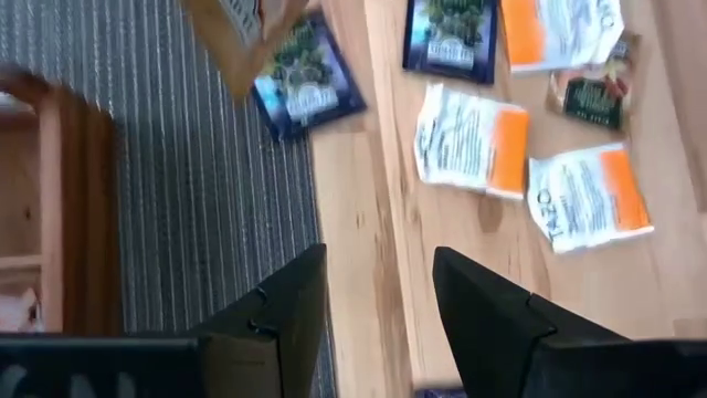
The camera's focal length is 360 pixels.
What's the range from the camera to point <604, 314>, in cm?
23.4
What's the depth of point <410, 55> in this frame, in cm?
23.7
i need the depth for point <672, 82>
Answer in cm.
26.2
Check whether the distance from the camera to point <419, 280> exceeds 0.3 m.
No
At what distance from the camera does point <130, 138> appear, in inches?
8.4
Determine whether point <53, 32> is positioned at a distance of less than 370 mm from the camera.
Yes
